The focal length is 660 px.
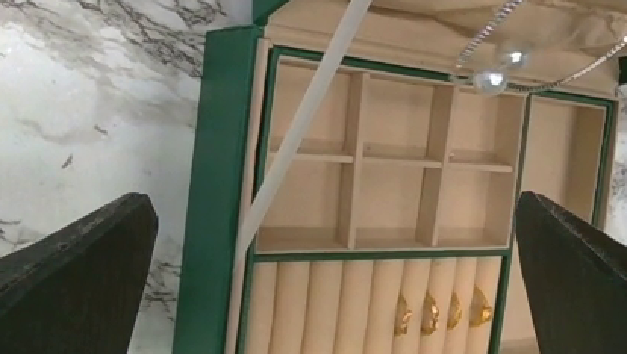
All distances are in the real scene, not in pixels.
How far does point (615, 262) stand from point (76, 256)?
0.281 ft

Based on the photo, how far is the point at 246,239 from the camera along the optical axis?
0.263 m

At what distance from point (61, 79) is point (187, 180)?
72 millimetres

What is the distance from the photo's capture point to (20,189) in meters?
0.287

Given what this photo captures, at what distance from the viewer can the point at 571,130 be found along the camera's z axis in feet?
1.217

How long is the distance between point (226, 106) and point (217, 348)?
0.100 meters

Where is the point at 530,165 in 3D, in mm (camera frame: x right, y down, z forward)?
(121, -6, 358)

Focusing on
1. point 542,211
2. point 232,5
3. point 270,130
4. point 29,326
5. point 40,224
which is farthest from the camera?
point 232,5

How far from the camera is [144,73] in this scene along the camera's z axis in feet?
0.992

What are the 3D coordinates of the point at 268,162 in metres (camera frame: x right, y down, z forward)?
(-0.018, -0.006, 0.275)

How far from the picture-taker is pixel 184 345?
31.0 cm

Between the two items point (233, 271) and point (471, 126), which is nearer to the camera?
point (233, 271)

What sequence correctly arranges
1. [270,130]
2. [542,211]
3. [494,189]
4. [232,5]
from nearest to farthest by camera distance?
[542,211] < [270,130] < [232,5] < [494,189]

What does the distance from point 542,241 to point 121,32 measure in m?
0.226

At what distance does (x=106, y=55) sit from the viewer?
0.294 metres

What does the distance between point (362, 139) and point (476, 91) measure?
2.88 inches

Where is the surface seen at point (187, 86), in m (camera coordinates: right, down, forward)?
(-0.059, -0.043, 0.312)

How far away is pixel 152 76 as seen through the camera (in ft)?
0.997

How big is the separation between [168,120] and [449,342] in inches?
7.00

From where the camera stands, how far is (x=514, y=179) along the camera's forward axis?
1.116ft

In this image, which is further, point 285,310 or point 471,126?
point 471,126

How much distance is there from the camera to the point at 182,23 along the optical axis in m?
0.306
